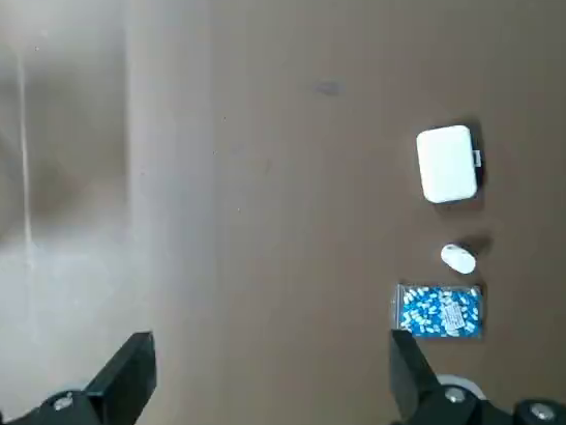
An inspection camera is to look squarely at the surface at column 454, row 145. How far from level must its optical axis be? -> 87 deg
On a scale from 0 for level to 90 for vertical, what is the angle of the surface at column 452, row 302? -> 4 deg
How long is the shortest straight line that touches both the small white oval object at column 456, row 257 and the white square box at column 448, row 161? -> 7 cm
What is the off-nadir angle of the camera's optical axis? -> 9 deg
